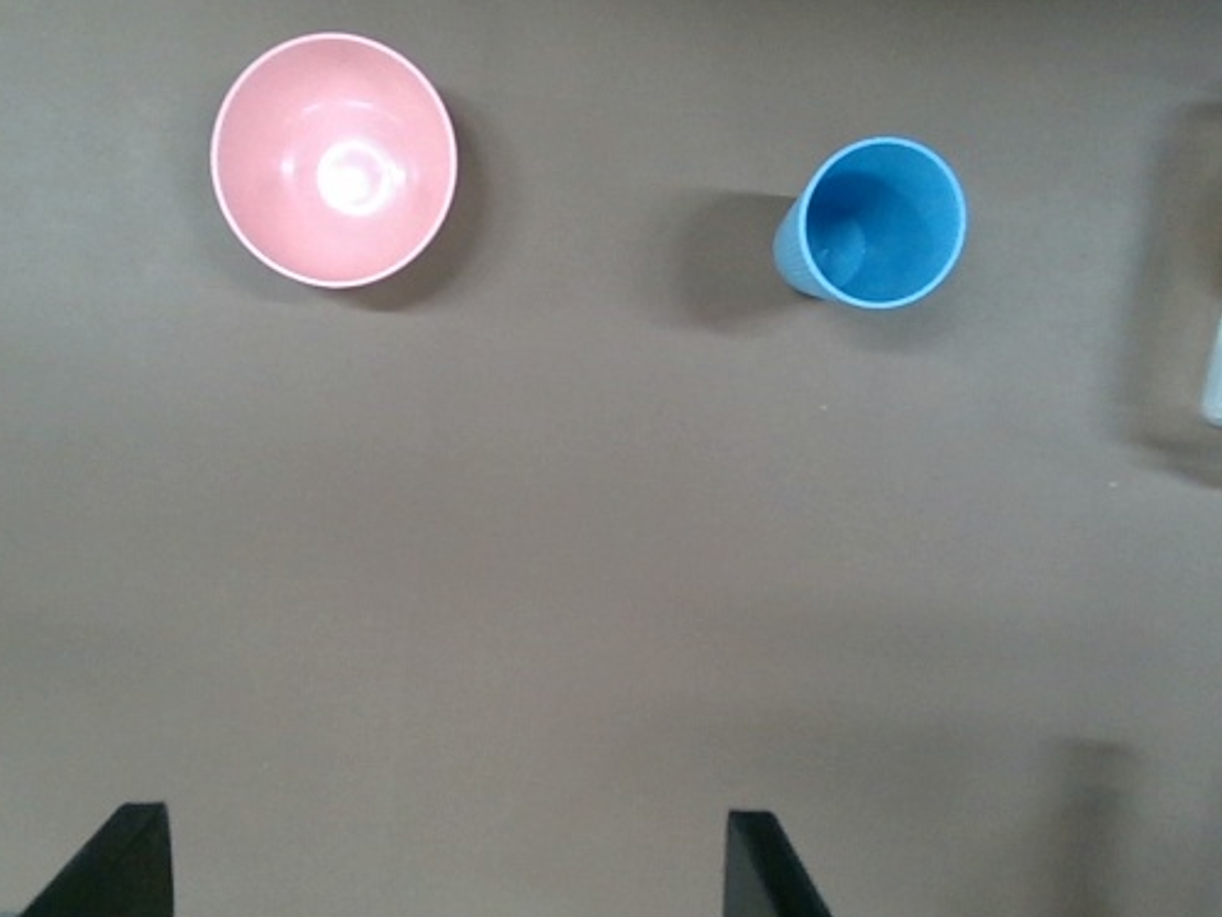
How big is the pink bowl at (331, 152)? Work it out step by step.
Actual span ≈ 13.4 cm
Opposite edges: (246, 71), (422, 247)
Apparent span = √((422 - 246)² + (247 - 71)²) = 249 px
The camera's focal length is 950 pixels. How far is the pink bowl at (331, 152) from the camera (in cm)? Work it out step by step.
Distance = focal length · actual span / apparent span = 950 · 13.4 / 249 = 51.1 cm
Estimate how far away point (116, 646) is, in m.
0.61
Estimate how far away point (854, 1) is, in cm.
55.2
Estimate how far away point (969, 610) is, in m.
0.60
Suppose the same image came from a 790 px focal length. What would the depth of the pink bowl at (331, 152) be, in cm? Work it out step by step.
Distance = focal length · actual span / apparent span = 790 · 13.4 / 249 = 42.5 cm
